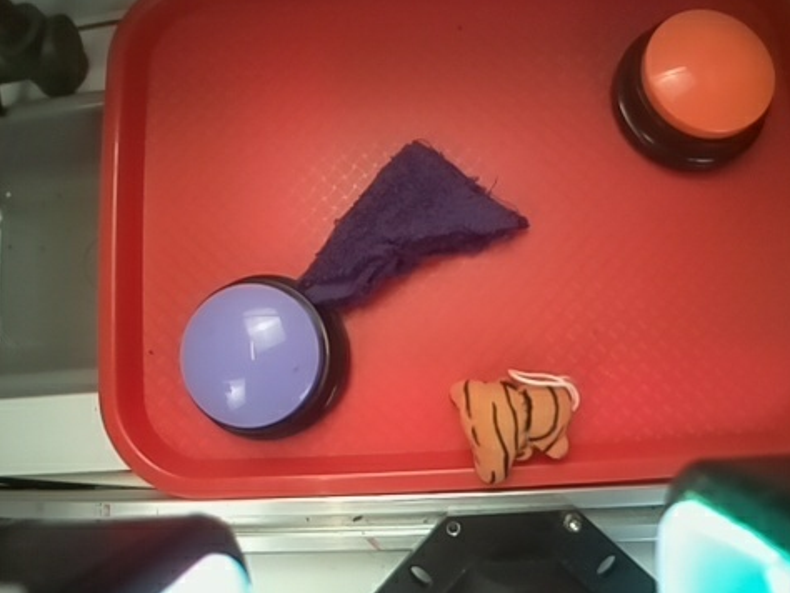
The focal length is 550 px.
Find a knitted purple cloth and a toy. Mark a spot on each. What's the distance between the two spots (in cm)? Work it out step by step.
Knitted purple cloth: pixel (397, 235), depth ≈ 27.3 cm
Toy: pixel (514, 418), depth ≈ 26.0 cm
Gap across the image ≈ 10.6 cm
Depth gap = 27.3 - 26.0 = 1.3 cm
Distance = √(gap across the image² + depth gap²) = √(10.6² + 1.3²) = 10.7 cm
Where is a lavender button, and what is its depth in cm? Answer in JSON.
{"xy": [255, 357], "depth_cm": 26.2}
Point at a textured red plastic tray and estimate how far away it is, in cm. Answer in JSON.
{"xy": [760, 277], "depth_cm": 30.4}
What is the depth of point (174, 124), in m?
0.30
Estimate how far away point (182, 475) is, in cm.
28.2
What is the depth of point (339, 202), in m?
0.30
